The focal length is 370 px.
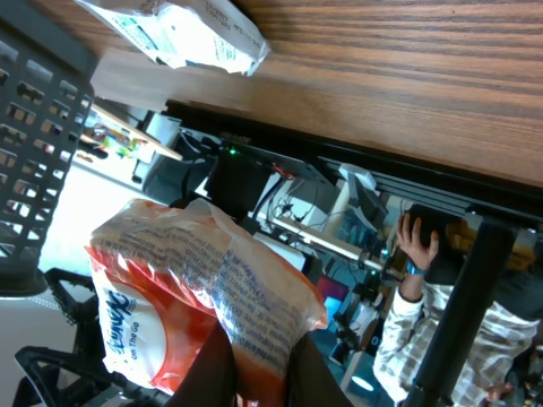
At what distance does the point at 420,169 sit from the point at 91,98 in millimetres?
355

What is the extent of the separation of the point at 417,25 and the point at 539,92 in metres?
0.057

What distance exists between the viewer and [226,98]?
0.348m

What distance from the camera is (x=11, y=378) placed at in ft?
3.064

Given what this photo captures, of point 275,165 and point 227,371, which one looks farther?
point 275,165

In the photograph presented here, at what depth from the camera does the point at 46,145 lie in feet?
1.251

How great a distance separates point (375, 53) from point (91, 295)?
38.1 centimetres

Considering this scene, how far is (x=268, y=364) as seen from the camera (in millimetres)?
72

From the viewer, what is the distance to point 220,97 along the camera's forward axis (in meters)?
0.355

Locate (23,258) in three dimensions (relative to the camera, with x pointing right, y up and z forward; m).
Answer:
(-0.268, -0.059, 0.388)

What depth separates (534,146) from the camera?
19.0 cm

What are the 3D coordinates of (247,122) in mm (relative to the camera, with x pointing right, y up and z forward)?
(-26, 86, 389)

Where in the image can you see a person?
[421, 311]

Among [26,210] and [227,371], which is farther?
[26,210]

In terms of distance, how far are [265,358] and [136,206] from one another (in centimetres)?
5.6

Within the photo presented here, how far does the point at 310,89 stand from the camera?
0.246m

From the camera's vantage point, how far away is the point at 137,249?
0.287 ft

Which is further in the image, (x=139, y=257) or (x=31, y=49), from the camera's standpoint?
(x=31, y=49)
